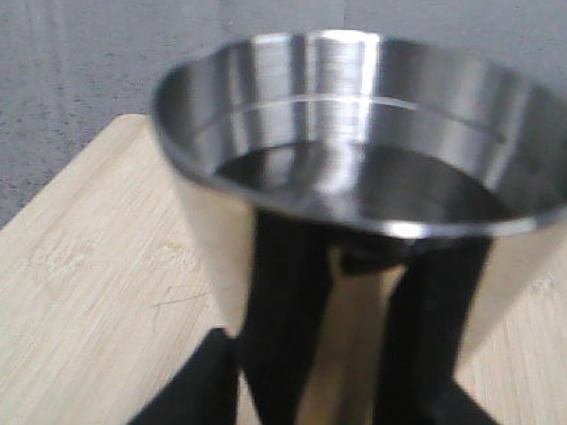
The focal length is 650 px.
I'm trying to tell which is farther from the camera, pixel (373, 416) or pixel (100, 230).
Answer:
pixel (100, 230)
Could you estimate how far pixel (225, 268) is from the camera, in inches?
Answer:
2.6
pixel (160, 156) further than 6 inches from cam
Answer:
Yes
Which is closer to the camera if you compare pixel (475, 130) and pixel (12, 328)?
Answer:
pixel (475, 130)
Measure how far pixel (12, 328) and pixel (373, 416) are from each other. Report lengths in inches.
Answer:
6.0
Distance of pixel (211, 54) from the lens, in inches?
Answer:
3.4
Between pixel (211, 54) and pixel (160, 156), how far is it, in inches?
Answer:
8.2
